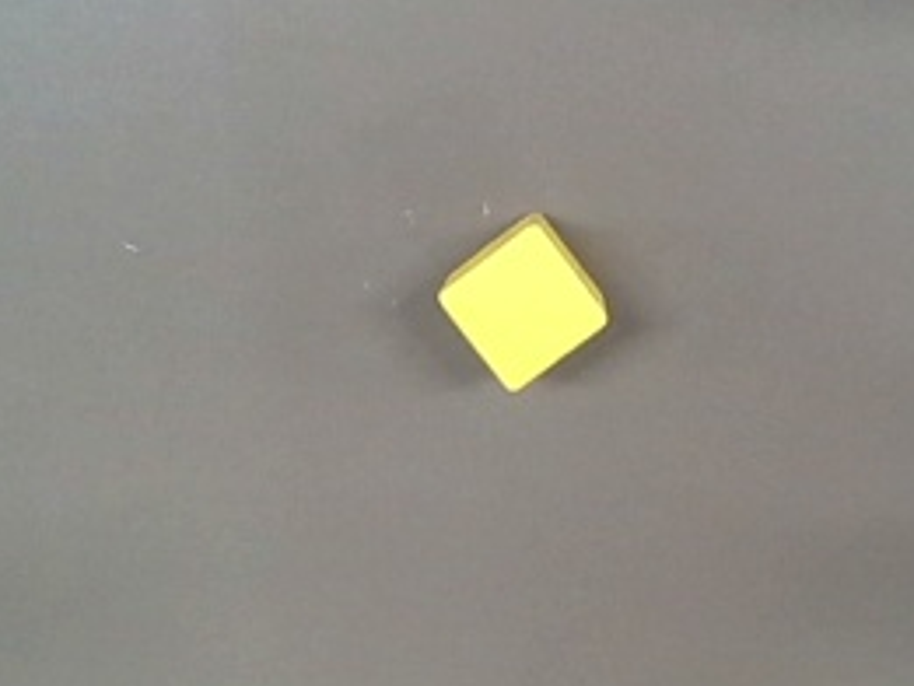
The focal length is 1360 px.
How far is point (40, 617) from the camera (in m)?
0.61
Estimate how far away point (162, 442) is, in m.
0.59
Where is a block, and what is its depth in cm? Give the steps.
Position in the image: (520, 299)
Endpoints: (485, 249), (563, 357)
Size in the image = √((563 - 485)² + (357 - 249)²) = 133 px
Actual size ≈ 5.2 cm
Depth = focal length × actual size / size in the image = 1360 × 5.2 / 133 = 53.2 cm
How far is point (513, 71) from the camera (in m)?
0.56
